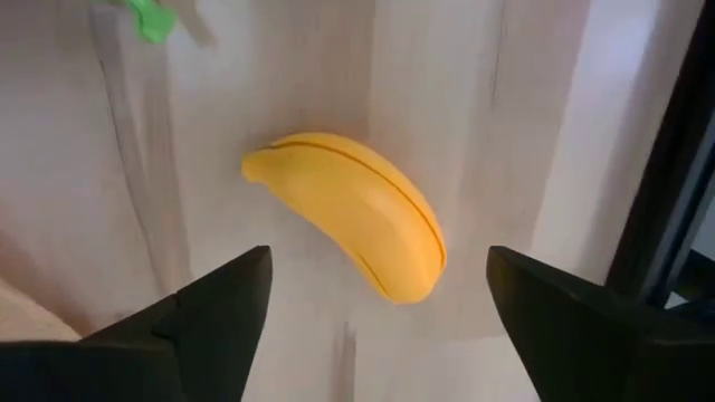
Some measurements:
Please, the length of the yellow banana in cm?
8.6
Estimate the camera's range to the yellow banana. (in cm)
13.6
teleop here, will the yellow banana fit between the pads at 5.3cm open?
Yes.
